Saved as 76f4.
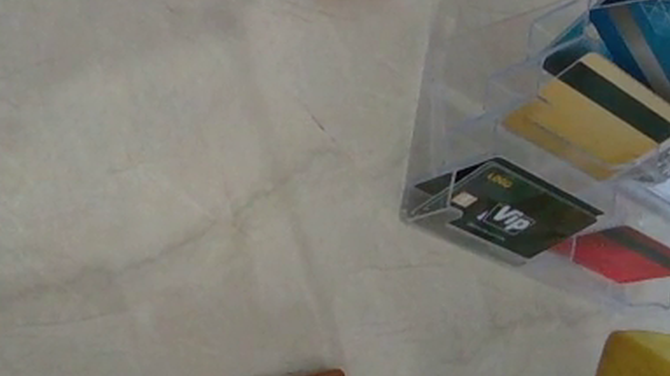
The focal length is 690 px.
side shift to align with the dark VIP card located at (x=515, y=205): right by 0.14 metres
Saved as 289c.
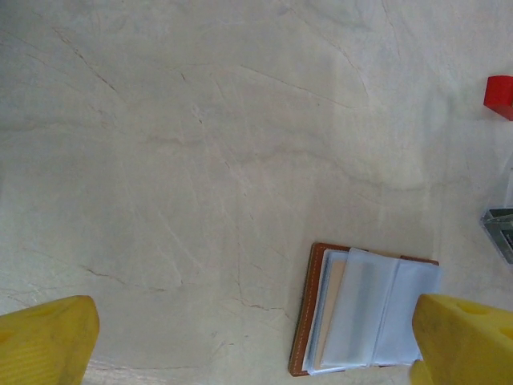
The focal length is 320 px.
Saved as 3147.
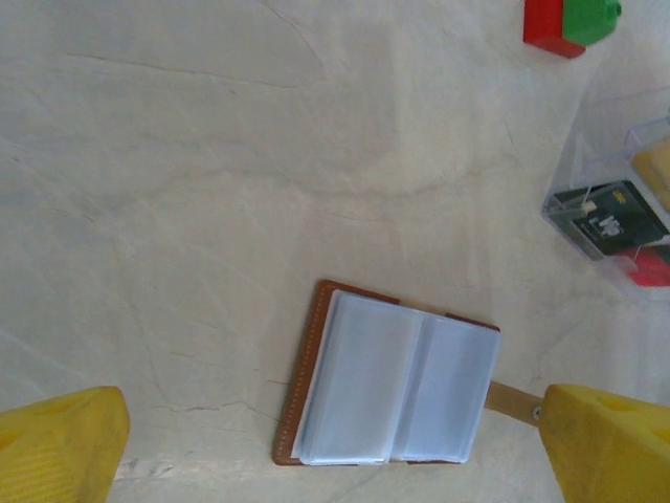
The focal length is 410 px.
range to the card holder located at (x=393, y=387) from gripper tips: 0.17 metres
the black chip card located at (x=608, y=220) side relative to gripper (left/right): right
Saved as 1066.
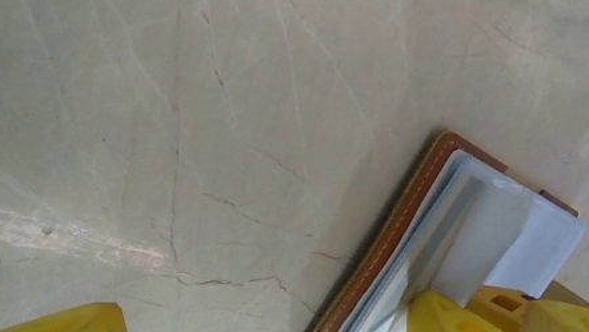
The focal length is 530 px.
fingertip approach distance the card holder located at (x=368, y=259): 0.08 metres
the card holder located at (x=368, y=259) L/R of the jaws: right
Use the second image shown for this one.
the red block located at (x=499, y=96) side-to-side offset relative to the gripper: right by 0.27 metres
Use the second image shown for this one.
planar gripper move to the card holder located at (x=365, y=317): right by 0.09 metres / down by 0.14 metres
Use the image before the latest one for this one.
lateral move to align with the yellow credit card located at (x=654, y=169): right by 0.24 metres
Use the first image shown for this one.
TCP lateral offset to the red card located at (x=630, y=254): right by 0.22 metres
